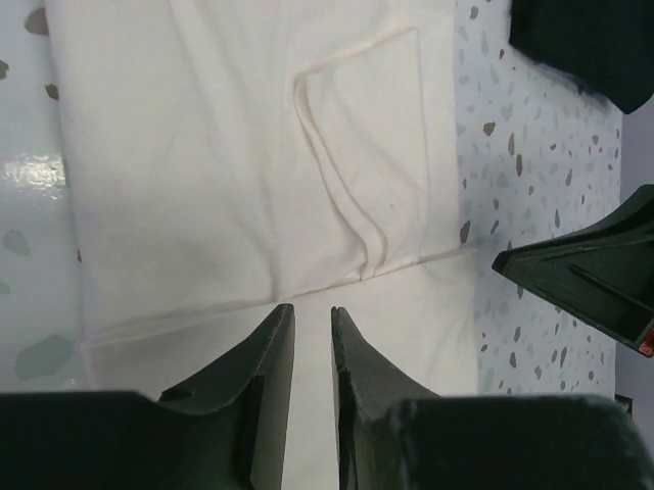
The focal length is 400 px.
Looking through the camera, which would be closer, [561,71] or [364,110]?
[364,110]

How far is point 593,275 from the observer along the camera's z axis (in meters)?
0.233

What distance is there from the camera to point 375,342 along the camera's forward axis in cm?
26.6

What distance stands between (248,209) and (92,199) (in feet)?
0.228

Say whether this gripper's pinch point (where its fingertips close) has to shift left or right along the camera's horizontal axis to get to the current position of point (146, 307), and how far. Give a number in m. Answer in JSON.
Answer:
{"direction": "left", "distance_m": 0.074}

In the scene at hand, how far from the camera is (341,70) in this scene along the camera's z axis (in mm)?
233

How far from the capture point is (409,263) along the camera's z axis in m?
0.283

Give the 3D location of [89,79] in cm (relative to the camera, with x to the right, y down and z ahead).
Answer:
(-9.7, -6.7, 15.6)

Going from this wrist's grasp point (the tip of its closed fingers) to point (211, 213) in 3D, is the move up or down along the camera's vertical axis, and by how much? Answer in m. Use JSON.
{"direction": "up", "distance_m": 0.041}

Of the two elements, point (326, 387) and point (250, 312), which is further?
point (326, 387)

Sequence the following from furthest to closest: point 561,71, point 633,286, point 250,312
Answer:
point 561,71, point 633,286, point 250,312

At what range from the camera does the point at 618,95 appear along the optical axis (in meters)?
0.449

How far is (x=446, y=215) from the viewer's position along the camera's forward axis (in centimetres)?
30.6

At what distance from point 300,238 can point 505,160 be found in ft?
0.754

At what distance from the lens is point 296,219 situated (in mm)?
221

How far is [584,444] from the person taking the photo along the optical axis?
0.031 meters

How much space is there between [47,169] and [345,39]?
0.563 feet

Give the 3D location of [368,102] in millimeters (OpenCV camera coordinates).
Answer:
(22, -91, 248)

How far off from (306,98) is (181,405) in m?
0.190

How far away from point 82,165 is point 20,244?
0.121 feet

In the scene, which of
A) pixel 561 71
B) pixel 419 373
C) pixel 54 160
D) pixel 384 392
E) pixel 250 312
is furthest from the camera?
pixel 561 71

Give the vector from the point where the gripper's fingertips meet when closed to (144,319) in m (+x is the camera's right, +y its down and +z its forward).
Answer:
(-0.075, 0.007, 0.027)

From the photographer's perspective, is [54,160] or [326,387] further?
[326,387]

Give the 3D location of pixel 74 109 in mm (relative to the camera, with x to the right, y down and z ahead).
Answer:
(-101, -54, 153)

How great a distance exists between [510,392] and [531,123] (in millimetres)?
265

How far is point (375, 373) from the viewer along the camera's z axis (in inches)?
3.36

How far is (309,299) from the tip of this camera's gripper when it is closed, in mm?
82
